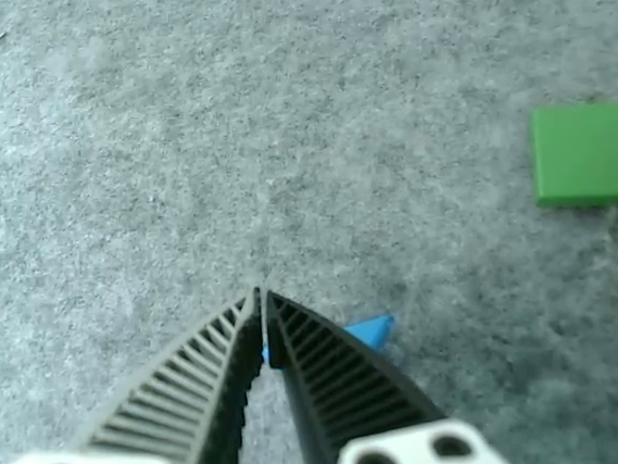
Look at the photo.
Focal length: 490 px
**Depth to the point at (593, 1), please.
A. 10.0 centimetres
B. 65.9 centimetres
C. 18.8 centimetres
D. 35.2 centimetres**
C.

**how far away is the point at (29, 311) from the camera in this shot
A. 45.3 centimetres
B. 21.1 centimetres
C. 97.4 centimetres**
B.

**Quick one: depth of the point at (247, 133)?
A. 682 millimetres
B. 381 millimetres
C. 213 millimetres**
C.

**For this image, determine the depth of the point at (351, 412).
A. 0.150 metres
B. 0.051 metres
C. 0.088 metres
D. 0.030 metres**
C.

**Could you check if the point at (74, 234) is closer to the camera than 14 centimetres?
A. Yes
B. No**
B.

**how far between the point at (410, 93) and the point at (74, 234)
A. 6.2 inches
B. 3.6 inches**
A.

